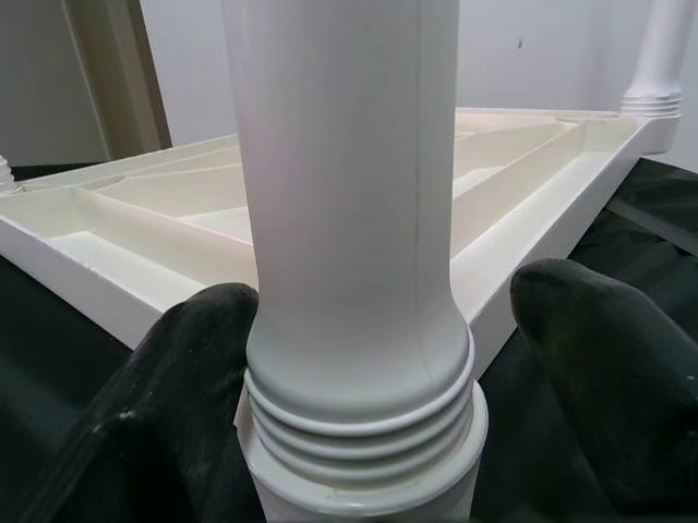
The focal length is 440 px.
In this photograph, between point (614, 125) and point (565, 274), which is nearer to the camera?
point (565, 274)

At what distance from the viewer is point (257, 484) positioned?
0.072 meters

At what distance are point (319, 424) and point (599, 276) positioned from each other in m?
0.056

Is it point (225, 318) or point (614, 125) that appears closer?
point (225, 318)

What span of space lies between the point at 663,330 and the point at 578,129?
1.236 feet

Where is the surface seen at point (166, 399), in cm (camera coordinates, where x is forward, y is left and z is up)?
(6.0, 2.5, -2.0)

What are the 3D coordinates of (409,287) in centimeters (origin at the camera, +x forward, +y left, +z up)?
(6.7, -0.9, -0.5)

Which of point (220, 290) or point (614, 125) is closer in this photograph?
point (220, 290)

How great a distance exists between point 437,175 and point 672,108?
45.9 cm

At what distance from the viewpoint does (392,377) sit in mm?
68

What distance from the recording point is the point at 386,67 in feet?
0.198

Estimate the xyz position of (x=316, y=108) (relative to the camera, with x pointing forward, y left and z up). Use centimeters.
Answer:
(5.8, 0.4, 1.9)

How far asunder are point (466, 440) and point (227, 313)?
4.6cm

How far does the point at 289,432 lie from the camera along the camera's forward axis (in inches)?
2.77

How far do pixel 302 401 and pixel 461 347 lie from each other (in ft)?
0.094

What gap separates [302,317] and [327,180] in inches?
0.87

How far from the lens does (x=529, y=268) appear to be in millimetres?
90

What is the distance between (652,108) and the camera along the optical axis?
403mm

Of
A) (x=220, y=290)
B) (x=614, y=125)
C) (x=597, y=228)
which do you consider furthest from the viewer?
(x=614, y=125)

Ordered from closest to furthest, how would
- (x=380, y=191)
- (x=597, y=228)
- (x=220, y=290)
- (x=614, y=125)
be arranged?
(x=380, y=191)
(x=220, y=290)
(x=597, y=228)
(x=614, y=125)

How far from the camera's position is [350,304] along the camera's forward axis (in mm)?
66

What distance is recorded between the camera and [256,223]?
0.230ft

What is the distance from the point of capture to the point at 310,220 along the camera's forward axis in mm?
63
